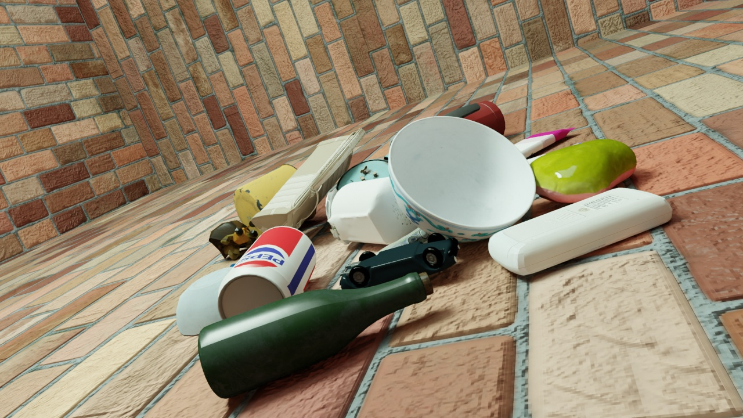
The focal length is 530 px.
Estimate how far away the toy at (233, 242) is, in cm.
80.5
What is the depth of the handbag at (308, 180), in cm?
73.5
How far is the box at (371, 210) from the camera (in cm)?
62.7
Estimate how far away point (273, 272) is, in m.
0.488
